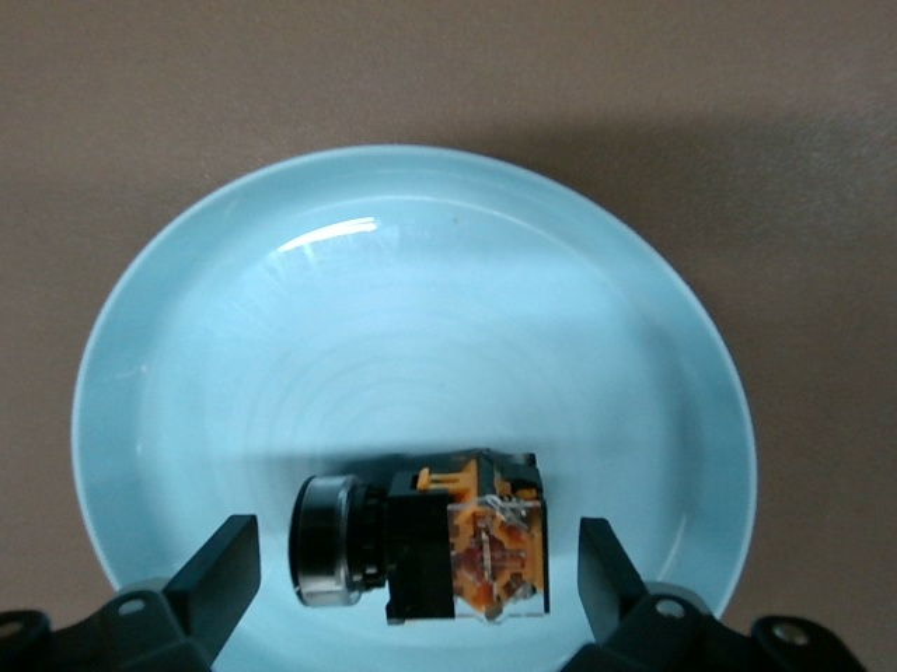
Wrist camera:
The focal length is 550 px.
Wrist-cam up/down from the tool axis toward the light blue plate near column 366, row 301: up
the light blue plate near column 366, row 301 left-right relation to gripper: left
